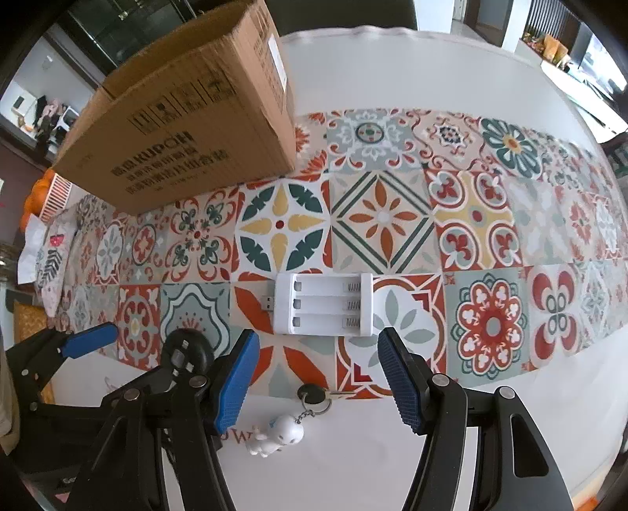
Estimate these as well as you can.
- the white battery charger at pixel (322, 305) width across: 47 millimetres
- closer to viewer the patterned runner at pixel (491, 220) vs the white figure keychain at pixel (279, 432): the white figure keychain
- the white battery charger at pixel (322, 305) longest visible dimension: 74 millimetres
- d(the patterned runner at pixel (491, 220), the white battery charger at pixel (322, 305)): 173 millimetres
